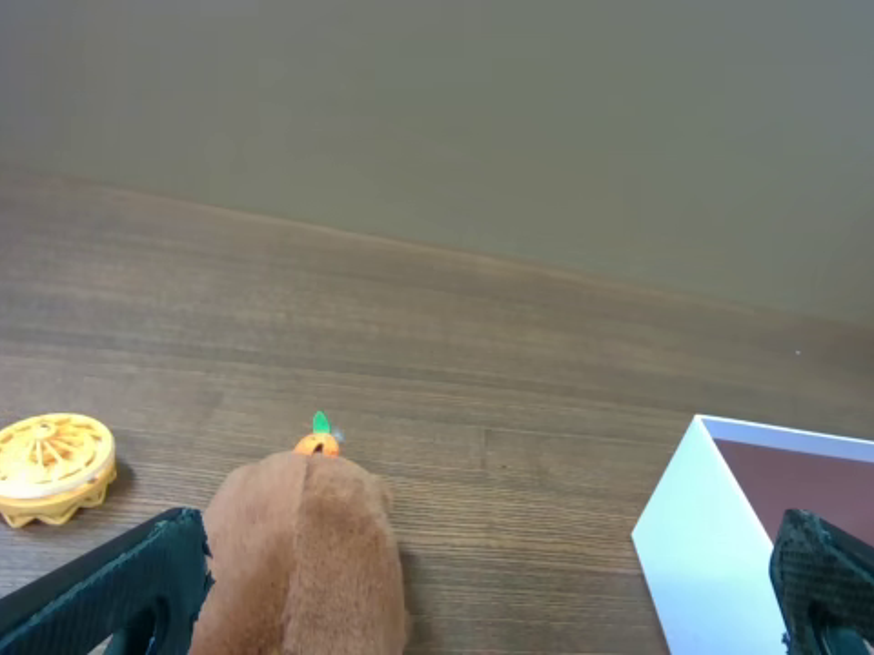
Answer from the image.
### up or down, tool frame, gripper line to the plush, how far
Down 0.079 m

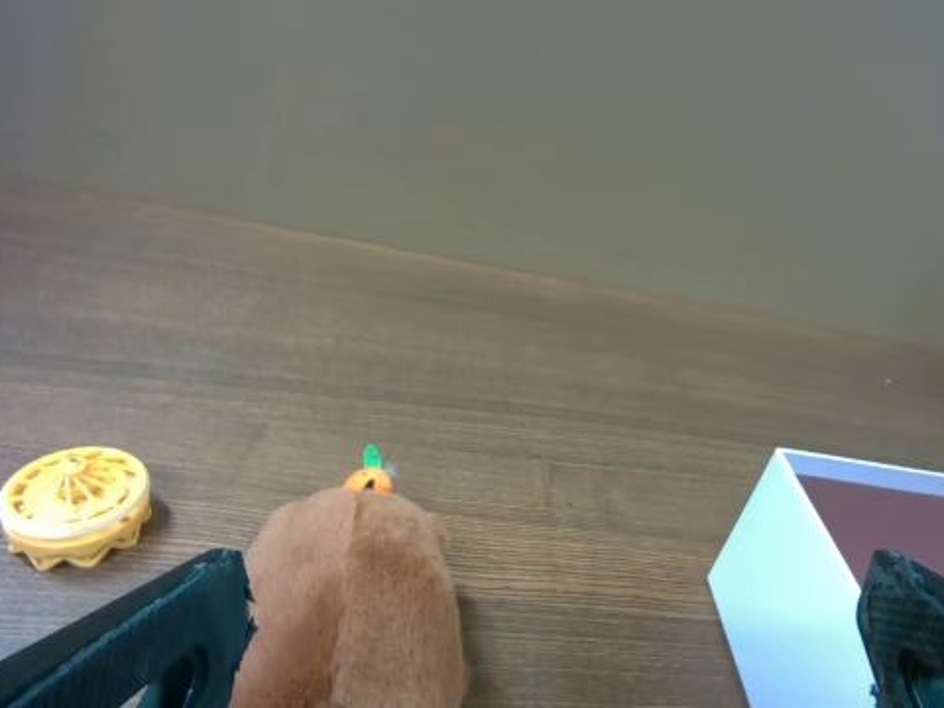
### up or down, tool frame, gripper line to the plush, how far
Down 0.082 m

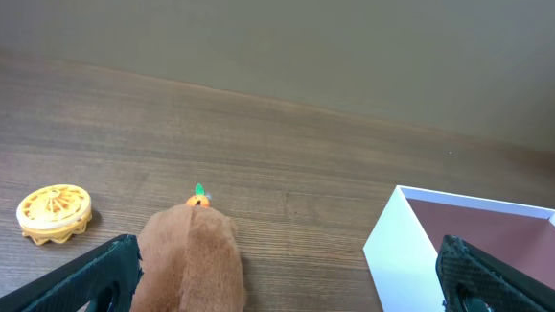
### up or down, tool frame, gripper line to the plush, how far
Down 0.082 m

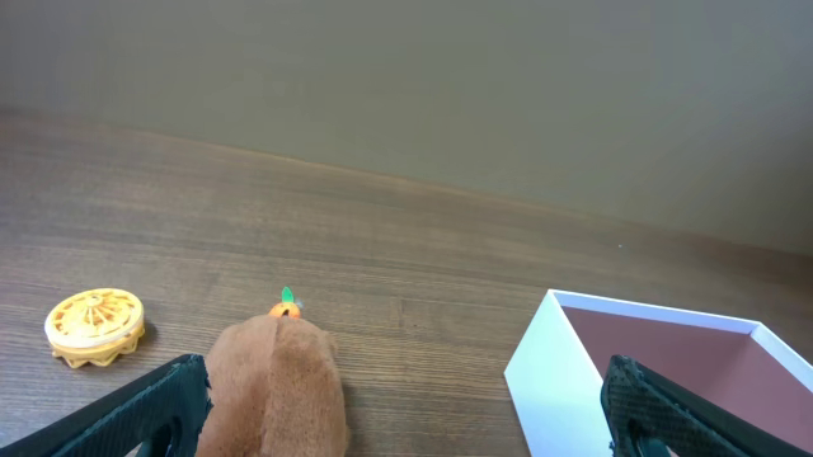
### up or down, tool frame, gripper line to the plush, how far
Down 0.079 m

